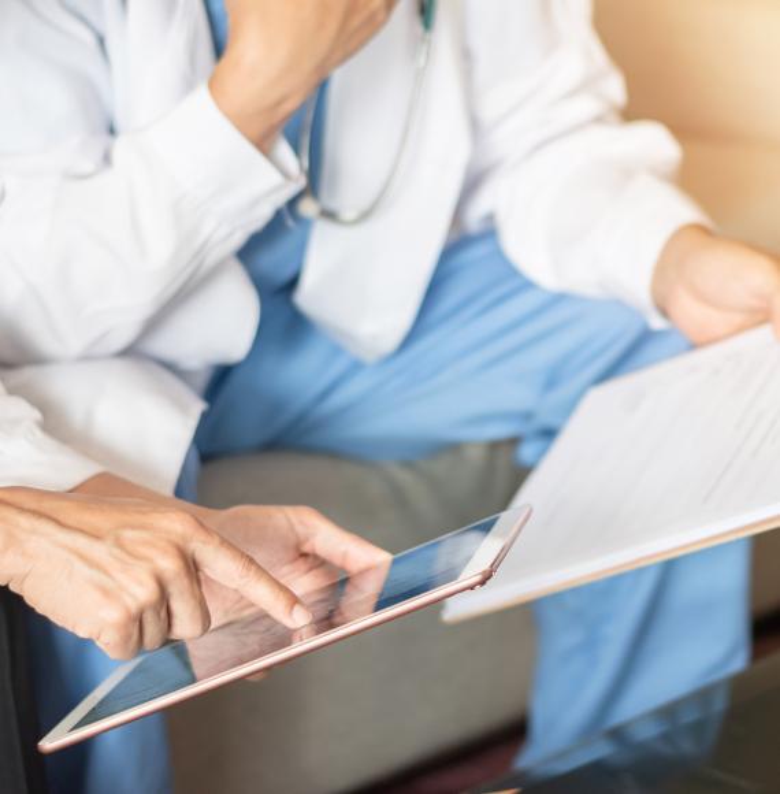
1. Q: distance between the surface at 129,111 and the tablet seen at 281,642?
427 mm
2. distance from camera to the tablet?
856 mm
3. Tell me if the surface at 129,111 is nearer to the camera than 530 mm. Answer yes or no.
no
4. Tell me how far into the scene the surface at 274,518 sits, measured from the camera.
994 mm
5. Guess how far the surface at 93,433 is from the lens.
1096 mm
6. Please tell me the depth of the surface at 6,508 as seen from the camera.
939 mm
